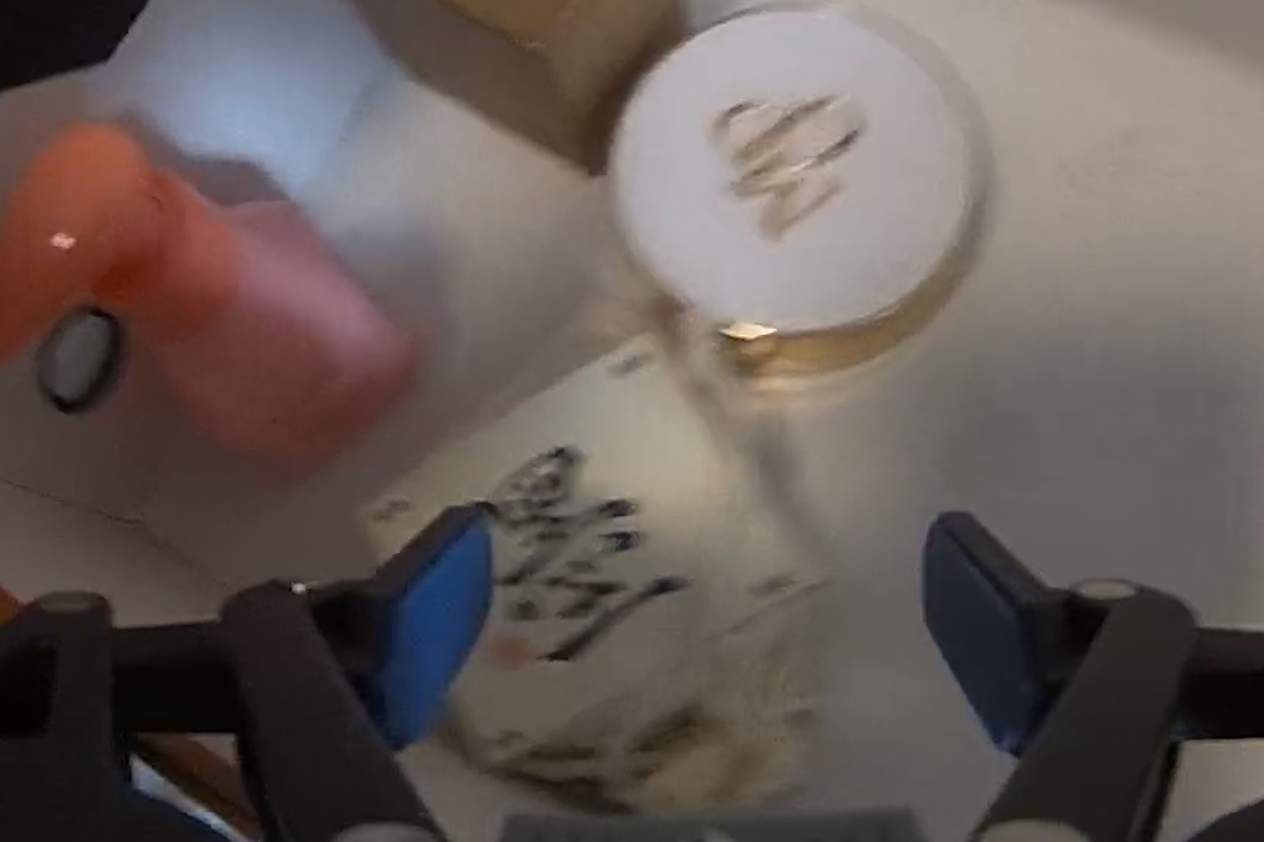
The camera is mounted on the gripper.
If the round white compact near x=800, y=167 and the pink bottle near x=275, y=353 exchange spots in this image, where does the pink bottle near x=275, y=353 sit relative to the round white compact near x=800, y=167, right or left? right
If the arm must grab whichever item is horizontally nearer the left edge of the image, which does it take, the round white compact near x=800, y=167 or the pink bottle near x=275, y=353? the pink bottle
